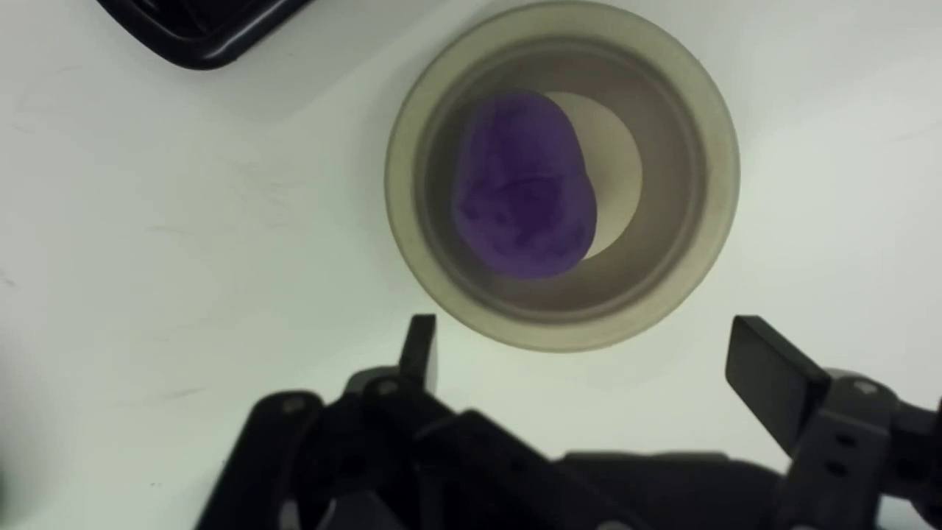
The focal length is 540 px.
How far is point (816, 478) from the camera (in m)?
0.082
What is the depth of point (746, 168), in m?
0.266
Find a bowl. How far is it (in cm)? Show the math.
Position in the image: (404, 177)
Endpoints: (442, 308), (681, 45)
Size in the image = sqrt((681 - 442)**2 + (308 - 45)**2) = 355 px
Actual size ~ 15.6 cm
Distance = focal length * actual size / size in the image = 540 * 15.6 / 355 = 23.7 cm
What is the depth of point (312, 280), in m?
0.313
